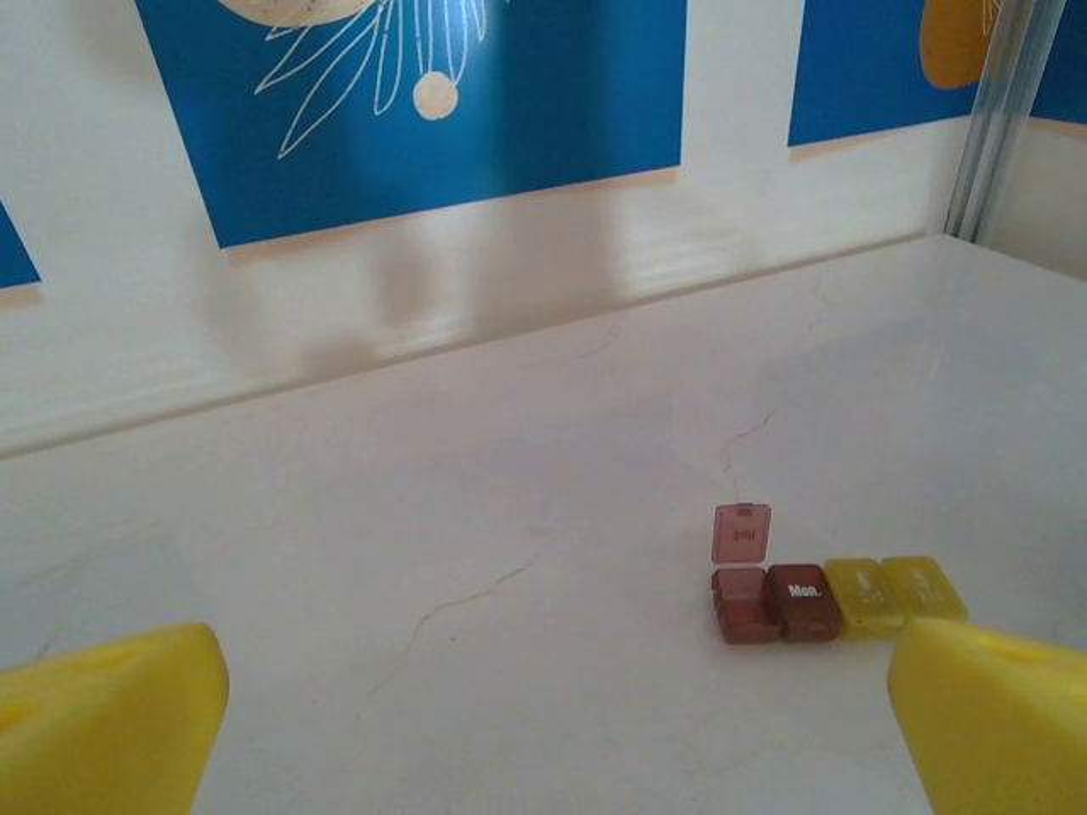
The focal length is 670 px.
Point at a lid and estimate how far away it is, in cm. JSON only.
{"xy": [741, 525], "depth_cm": 33.9}
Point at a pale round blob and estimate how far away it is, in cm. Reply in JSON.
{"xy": [435, 97], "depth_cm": 53.0}
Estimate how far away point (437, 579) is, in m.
0.389
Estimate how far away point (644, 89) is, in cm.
59.1
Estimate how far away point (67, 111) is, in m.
0.448
